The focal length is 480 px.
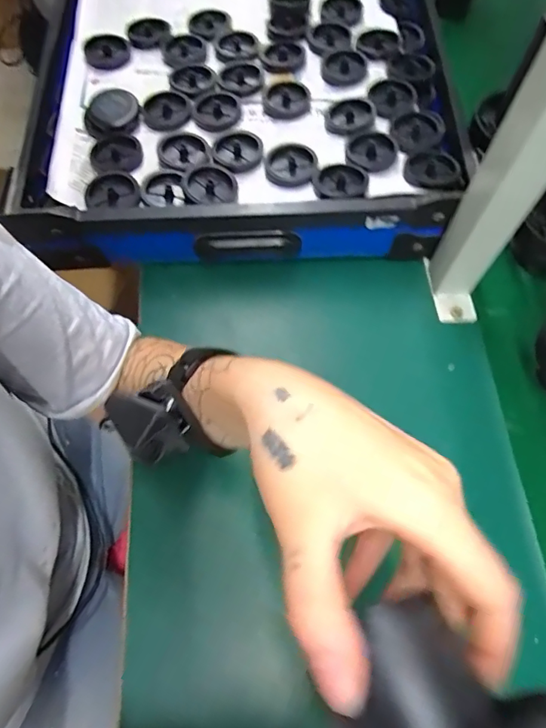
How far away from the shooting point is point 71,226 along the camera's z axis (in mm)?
444

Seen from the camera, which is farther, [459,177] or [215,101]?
[215,101]

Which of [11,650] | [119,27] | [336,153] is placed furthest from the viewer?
[119,27]

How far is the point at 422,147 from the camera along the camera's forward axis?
19.28 inches

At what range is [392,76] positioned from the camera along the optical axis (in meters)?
0.523

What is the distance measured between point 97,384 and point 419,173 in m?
0.354

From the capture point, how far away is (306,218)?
1.449ft

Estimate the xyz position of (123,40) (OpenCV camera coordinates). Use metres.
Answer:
(-0.170, -0.370, 0.544)

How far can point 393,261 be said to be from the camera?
0.514m

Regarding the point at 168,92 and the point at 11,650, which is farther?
the point at 168,92

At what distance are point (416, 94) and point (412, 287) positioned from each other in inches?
8.33

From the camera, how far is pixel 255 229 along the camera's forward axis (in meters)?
0.454

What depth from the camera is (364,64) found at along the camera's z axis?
0.532 metres

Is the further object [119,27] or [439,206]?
[119,27]

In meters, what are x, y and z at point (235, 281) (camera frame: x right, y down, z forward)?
(-0.039, -0.087, 0.503)

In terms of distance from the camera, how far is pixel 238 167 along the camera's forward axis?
474mm

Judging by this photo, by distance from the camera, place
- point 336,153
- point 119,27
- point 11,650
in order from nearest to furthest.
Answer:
1. point 11,650
2. point 336,153
3. point 119,27

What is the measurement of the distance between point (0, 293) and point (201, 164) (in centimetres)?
26.9

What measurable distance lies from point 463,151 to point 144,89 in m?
0.347

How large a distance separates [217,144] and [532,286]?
14.71 inches

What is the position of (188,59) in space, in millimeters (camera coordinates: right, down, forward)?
(-96, -345, 539)

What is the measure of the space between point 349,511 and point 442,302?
0.371 meters

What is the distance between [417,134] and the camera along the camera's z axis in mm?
498
